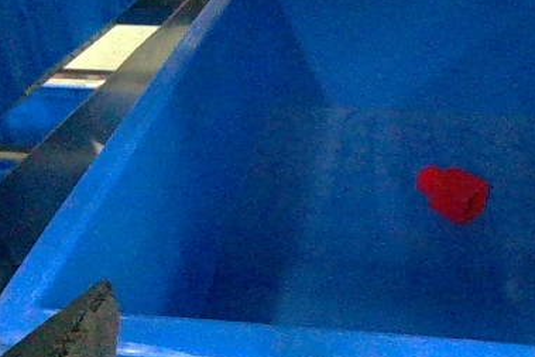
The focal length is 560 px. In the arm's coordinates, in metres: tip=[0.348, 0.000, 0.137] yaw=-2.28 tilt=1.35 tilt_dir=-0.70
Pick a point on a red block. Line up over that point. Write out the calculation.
Red block: at (453, 191)
Where the gripper would land: below the picture
Offset right in the picture: about 0.105 m
Offset up in the picture: about 0.288 m
Picture right, in the arm's axes = (cos(yaw), sin(yaw)) = (cos(-2.28), sin(-2.28)) = (-0.651, -0.759)
Picture up, in the arm's axes = (-sin(yaw), cos(yaw)) = (0.759, -0.651)
Move = offset right * picture right + offset up * picture up = 0.105 * (-0.651, -0.759) + 0.288 * (0.759, -0.651) = (0.150, -0.267) m
New position = tip + move = (0.348, 0.000) + (0.150, -0.267) = (0.498, -0.267) m
Length of the move = sqrt(0.150^2 + (-0.267)^2) = 0.306 m
Lined up before moving (within 0.02 m)? 0.306 >= 0.02, so no
